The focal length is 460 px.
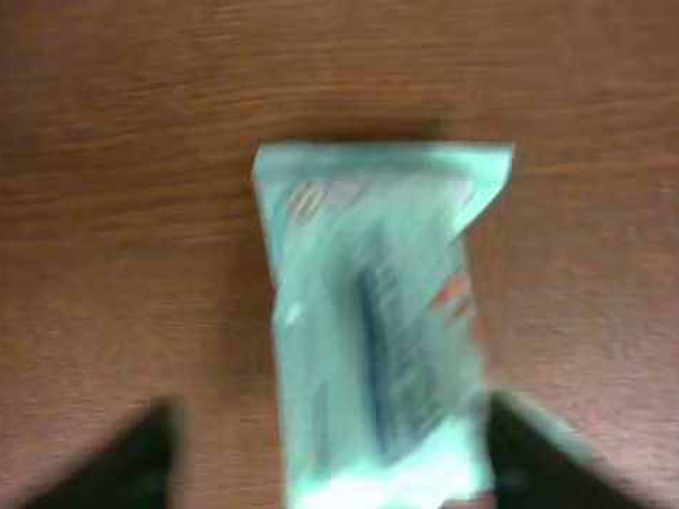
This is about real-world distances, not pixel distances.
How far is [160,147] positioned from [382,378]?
12.4cm

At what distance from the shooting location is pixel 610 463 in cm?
16.9

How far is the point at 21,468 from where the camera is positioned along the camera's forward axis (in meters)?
0.175

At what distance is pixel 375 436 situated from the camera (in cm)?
11.2

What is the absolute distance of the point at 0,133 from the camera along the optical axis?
7.03 inches

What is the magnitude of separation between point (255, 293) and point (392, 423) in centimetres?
8.2

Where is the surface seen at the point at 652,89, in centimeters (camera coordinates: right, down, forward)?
(11.7, -6.2, 17.2)

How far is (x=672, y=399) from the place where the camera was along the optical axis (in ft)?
0.554

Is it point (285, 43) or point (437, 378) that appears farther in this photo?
point (285, 43)

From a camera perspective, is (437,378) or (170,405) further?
(170,405)

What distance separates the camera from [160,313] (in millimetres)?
175

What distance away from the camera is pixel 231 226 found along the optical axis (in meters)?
0.175

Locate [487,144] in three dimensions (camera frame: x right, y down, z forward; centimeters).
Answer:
(5.5, -4.1, 17.3)

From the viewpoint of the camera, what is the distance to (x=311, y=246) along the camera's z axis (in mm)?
130

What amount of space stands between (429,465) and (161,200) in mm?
133

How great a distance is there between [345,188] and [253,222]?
57 mm

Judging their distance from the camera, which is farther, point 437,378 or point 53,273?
point 53,273

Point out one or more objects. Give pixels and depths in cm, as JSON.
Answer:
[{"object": "teal packet", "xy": [372, 269], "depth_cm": 12.2}]
